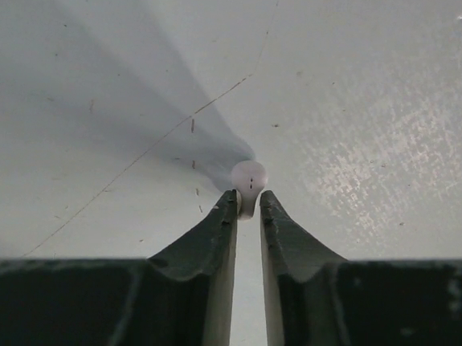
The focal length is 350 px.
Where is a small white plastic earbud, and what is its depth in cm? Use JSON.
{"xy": [247, 175], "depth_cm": 15.1}
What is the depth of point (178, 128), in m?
0.139
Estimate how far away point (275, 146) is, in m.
0.155
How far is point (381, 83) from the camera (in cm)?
14.8
